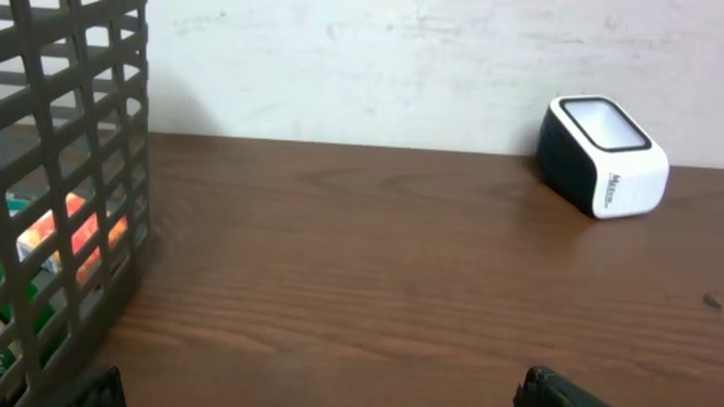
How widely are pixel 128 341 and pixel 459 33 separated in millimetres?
458

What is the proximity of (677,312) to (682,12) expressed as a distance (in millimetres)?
347

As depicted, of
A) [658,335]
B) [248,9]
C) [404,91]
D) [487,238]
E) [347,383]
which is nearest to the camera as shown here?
[347,383]

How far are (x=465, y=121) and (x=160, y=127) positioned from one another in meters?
0.382

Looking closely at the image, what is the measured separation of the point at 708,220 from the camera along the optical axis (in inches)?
20.70

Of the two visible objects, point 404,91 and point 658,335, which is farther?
point 404,91

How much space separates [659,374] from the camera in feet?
1.087

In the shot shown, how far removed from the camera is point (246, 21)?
0.548 m

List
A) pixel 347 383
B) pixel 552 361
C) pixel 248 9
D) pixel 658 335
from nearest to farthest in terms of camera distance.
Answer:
1. pixel 347 383
2. pixel 552 361
3. pixel 658 335
4. pixel 248 9

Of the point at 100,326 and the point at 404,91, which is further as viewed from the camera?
the point at 404,91

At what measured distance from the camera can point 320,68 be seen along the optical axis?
0.576m

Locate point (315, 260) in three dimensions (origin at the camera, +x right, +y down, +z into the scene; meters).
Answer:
(-0.039, 0.047, 0.404)

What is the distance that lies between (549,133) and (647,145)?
9.0cm

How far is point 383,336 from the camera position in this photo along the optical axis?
33.5 cm

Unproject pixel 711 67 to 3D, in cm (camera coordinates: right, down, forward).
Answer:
(38.9, -15.2, 58.7)

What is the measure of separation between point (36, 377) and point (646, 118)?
65.9 centimetres

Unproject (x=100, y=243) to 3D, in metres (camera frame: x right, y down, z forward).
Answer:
(-0.159, 0.024, 0.283)

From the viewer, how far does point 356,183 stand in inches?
20.95

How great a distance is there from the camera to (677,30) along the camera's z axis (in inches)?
22.27

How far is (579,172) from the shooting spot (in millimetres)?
506

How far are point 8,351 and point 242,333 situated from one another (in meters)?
0.143

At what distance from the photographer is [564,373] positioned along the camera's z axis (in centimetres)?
32.4

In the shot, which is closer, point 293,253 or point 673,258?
point 293,253
